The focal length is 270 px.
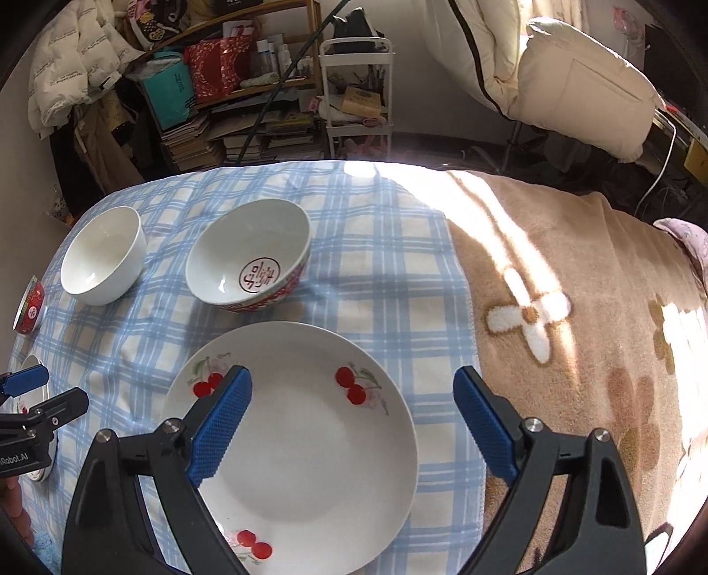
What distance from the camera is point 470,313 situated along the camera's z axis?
0.217 meters

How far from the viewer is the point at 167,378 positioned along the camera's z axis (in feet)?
0.649

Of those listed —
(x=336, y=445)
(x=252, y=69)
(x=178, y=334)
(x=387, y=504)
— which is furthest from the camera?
(x=252, y=69)

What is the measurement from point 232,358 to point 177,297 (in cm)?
10.7

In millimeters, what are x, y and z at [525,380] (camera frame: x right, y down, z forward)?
(140, 70, 182)

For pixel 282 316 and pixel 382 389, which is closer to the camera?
pixel 382 389

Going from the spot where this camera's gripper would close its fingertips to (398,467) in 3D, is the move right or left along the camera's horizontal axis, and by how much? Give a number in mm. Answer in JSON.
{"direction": "right", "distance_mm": 28}

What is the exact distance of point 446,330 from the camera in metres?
0.212

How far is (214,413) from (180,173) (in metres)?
1.228

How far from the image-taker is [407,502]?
0.424ft

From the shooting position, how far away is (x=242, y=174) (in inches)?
14.49

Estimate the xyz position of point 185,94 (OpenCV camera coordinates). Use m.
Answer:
(-0.597, -0.711, 0.635)

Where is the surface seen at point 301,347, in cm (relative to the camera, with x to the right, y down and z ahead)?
(-3.9, 4.0, 20.4)

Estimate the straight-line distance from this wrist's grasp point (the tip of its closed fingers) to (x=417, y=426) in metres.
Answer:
0.081

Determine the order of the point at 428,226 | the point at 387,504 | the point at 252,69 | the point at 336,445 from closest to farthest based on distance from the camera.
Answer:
1. the point at 387,504
2. the point at 336,445
3. the point at 428,226
4. the point at 252,69

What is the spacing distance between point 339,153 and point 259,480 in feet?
3.467

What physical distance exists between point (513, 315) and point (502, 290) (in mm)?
27

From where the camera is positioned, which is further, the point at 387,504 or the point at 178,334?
the point at 178,334

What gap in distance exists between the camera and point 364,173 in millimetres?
353

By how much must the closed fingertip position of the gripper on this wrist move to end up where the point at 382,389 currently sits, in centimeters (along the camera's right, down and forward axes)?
(1.8, 2.4, 3.8)

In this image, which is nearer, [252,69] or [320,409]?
[320,409]

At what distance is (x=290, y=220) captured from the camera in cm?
24.7

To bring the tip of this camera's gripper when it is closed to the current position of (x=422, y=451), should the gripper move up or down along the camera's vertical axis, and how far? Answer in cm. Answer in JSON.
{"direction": "down", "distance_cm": 7.1}

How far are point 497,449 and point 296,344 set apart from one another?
0.537 ft

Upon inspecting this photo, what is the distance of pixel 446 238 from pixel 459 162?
1.001 meters

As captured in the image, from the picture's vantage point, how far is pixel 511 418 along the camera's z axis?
6.9 cm

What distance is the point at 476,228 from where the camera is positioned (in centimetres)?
27.8
